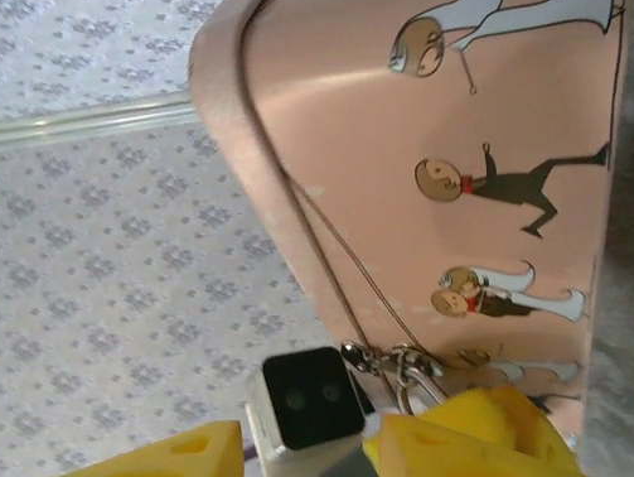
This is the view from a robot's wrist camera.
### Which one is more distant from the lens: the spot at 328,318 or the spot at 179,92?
The spot at 179,92

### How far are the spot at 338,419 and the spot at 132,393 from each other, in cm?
61 cm

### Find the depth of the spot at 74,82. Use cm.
69 cm

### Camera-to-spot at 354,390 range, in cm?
21 cm

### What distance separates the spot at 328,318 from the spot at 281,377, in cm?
6 cm

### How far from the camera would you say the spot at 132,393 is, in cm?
72 cm

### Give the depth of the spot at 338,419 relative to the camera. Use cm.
20 cm

